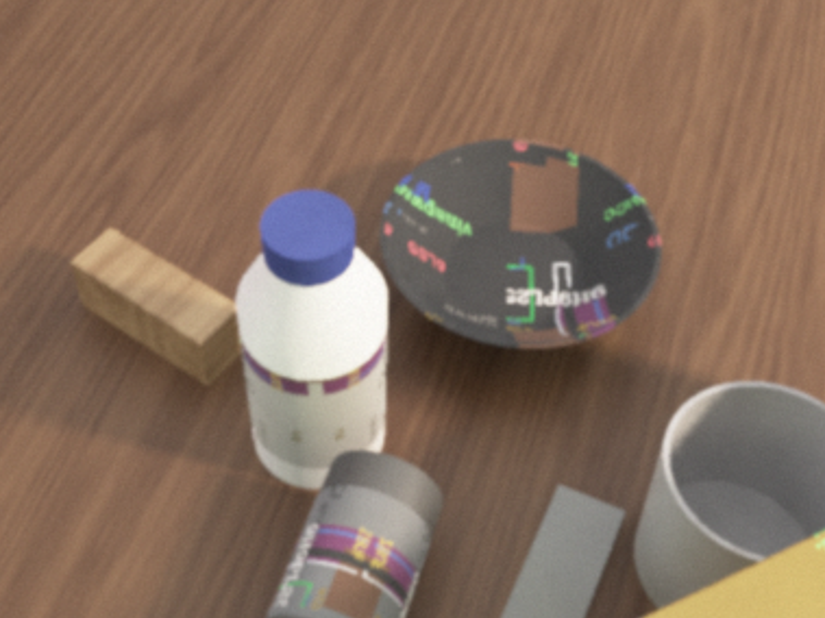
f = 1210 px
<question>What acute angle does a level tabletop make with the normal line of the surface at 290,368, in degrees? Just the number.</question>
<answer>0</answer>
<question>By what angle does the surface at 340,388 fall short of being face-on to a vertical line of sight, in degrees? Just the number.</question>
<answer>90</answer>
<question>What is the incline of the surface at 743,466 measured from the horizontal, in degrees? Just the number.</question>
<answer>88</answer>
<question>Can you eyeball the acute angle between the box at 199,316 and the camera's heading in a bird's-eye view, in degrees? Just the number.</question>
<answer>57</answer>
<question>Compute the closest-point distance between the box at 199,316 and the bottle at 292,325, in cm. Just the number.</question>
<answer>2.3</answer>
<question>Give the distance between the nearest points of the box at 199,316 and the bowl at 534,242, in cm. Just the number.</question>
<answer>6.1</answer>
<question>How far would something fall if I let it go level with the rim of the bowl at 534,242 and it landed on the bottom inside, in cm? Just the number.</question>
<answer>2.4</answer>
